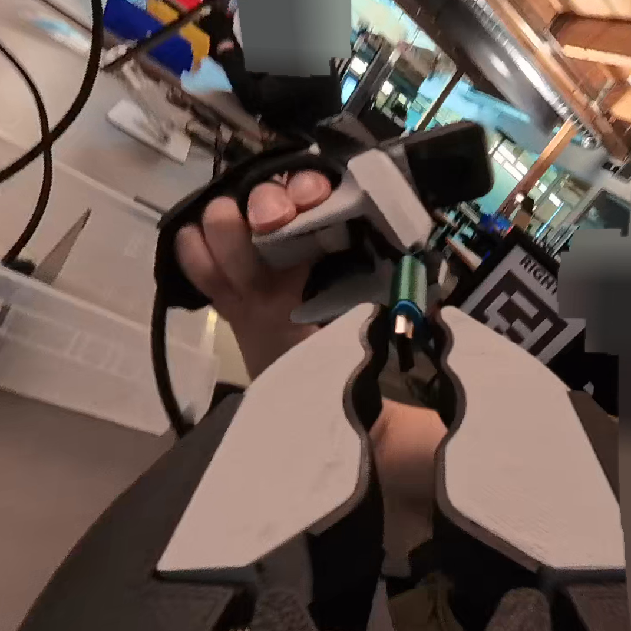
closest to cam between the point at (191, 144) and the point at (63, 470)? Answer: the point at (63, 470)
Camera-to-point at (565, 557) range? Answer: ~57 mm
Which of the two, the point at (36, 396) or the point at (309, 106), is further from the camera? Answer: the point at (309, 106)
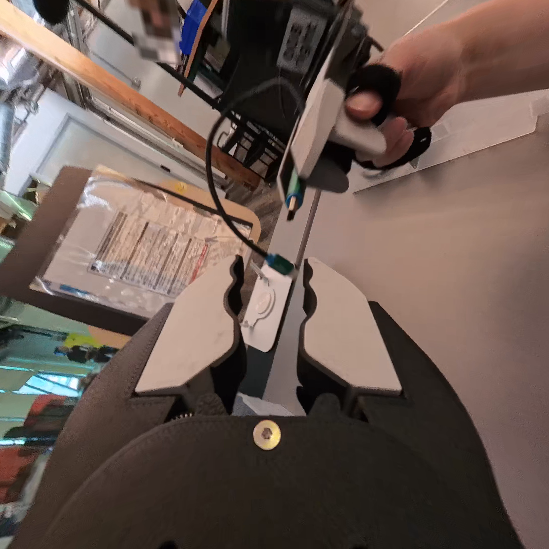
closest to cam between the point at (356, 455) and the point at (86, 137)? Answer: the point at (356, 455)
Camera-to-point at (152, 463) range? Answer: ~45 mm
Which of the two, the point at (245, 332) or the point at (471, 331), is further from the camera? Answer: the point at (245, 332)
